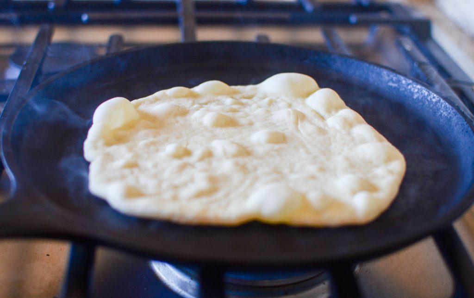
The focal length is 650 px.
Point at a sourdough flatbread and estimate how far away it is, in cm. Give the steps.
Position in the image: (242, 156)
Edges: (84, 149), (403, 163)
Span in pixels = sqrt((403 - 84)^2 + (163 - 149)^2) = 319 px
Physical span ≈ 18.0 cm
Distance = focal length * physical span / span in pixels = 650 * 18.0 / 319 = 36.7 cm
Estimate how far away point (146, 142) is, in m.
0.372
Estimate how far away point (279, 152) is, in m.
0.373
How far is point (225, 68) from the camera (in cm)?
48.3
